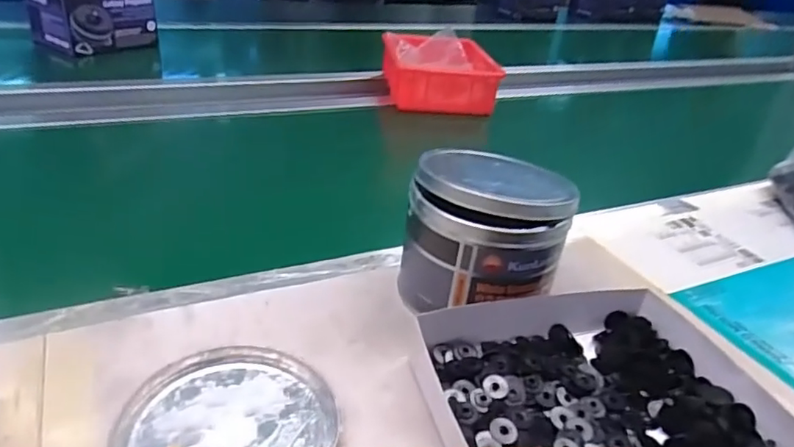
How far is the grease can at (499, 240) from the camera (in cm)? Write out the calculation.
Edge pixels: (406, 212), (576, 211)
Real size ≈ 13.7 cm
Apparent size = √((576 − 406)² + (212 − 211)²) = 170 px
Focal length ≈ 560 px
Depth = focal length × real size / apparent size = 560 × 13.7 / 170 = 45.1 cm
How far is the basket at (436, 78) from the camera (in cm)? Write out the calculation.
Edge pixels: (382, 69), (505, 75)
Real size ≈ 21.7 cm
Apparent size = √((505 − 382)² + (75 − 69)²) = 123 px
Depth = focal length × real size / apparent size = 560 × 21.7 / 123 = 98.8 cm
